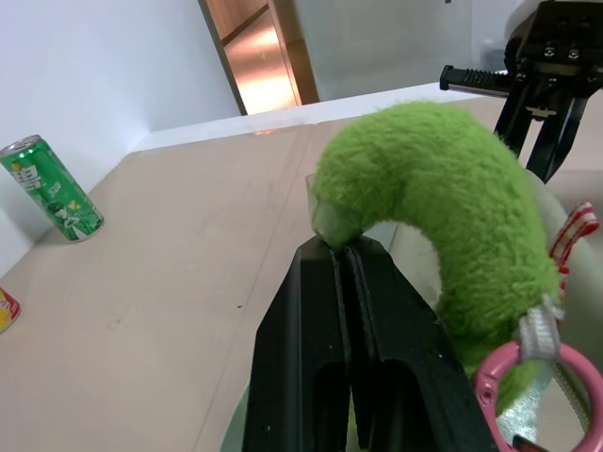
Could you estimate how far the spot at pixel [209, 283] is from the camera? 38.5 centimetres.
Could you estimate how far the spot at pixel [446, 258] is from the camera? 7.0 centimetres.
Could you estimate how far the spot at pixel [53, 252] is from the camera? 52.2 centimetres.
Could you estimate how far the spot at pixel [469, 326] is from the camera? 6.7 centimetres.
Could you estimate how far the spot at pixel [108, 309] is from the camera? 39.8 centimetres.
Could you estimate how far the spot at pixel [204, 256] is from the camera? 42.2 centimetres.
